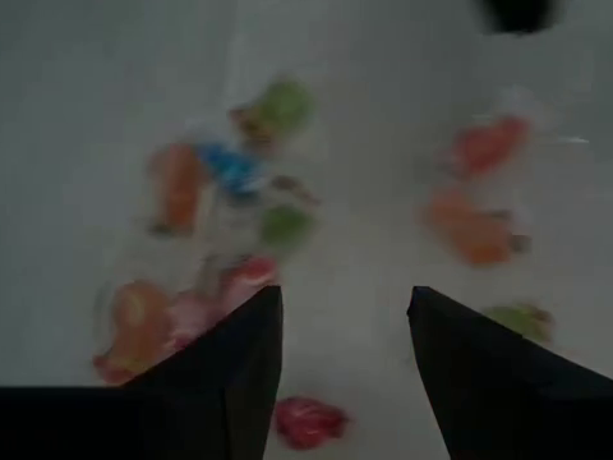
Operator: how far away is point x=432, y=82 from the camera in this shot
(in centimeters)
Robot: It's roughly 24.9 cm from the lens.
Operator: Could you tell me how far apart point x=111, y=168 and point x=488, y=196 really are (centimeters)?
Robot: Straight line: 20.4 cm.
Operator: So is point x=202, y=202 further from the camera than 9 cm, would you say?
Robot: yes
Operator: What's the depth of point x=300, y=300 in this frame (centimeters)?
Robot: I'd say 20.3 cm.
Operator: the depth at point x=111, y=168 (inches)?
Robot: Around 8.9 in.
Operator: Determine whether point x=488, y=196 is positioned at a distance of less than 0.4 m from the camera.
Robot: yes
